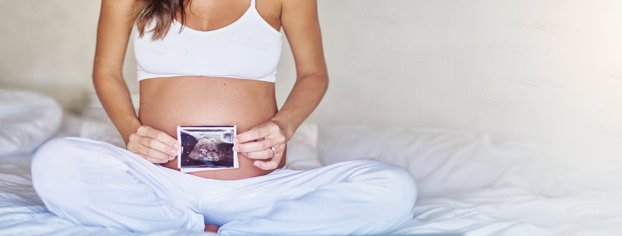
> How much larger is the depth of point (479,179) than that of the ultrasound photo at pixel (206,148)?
That's about 23.9 centimetres.
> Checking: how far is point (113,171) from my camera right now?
Approximately 83.4 centimetres.
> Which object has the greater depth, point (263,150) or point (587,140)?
Point (587,140) lies farther out.
